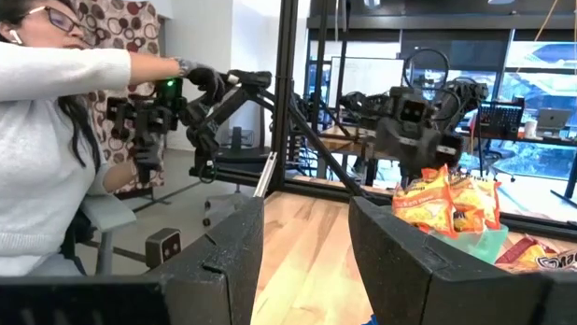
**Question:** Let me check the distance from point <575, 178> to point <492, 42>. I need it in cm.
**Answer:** About 176.6 centimetres

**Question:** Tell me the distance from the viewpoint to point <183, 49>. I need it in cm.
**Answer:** About 320.9 centimetres

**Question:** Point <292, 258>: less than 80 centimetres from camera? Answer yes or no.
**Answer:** Yes

